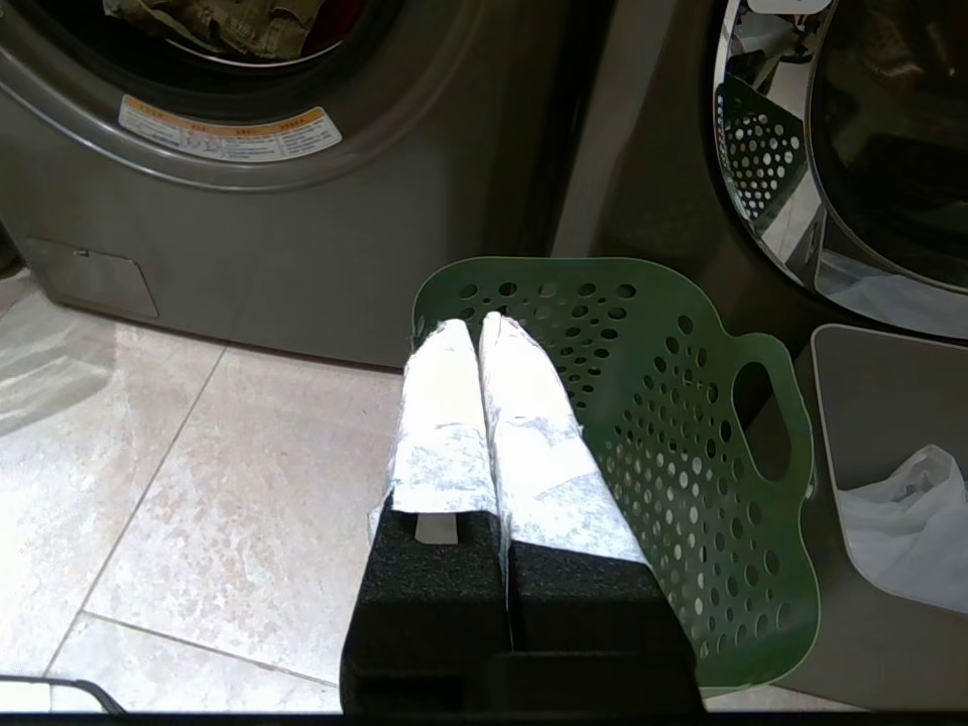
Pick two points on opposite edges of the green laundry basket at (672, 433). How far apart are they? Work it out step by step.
Physical size ≈ 37.3 cm
Edge pixels: (527, 258), (818, 608)
Size in the image = √((818 − 527)² + (608 − 258)²) = 455 px
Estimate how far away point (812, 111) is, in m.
0.48
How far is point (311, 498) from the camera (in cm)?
82.7
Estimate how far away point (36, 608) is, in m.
0.73
